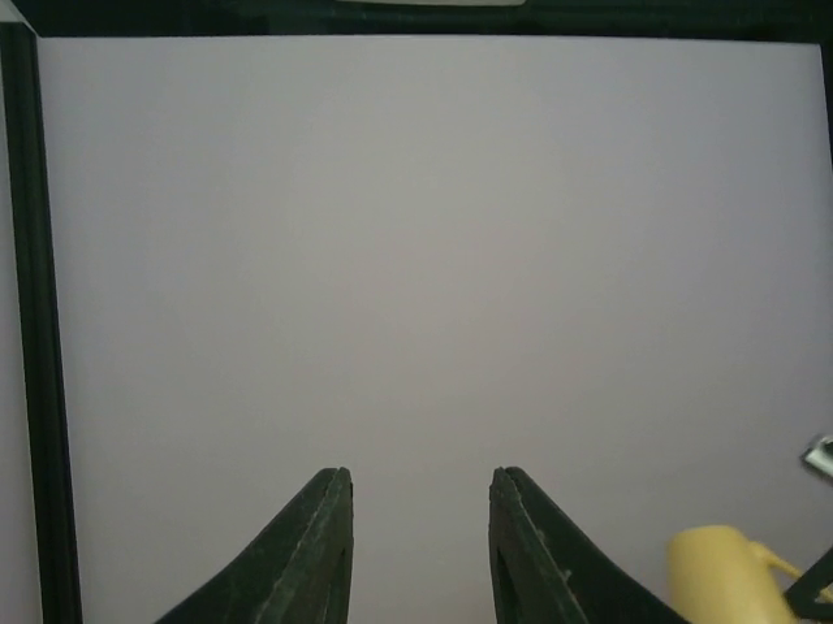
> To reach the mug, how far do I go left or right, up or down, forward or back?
8.1 inches right, 9.3 inches down and 6.5 inches forward in the hand's frame.
